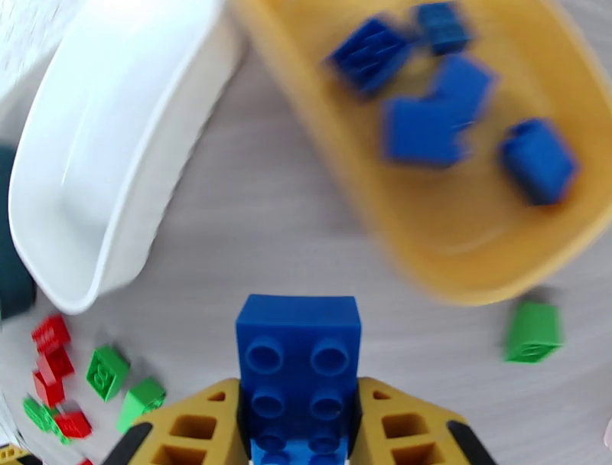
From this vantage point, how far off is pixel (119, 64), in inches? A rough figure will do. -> It's 9 inches away.
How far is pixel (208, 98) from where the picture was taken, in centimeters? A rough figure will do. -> Roughly 18 centimeters from the viewpoint.
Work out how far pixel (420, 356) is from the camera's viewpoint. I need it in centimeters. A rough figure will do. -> Its depth is about 18 centimeters.
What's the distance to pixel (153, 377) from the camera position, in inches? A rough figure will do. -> Roughly 9 inches from the viewpoint.
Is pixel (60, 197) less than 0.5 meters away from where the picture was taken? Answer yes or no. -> Yes.
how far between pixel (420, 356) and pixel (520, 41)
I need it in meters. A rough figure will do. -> The distance is about 0.22 meters.
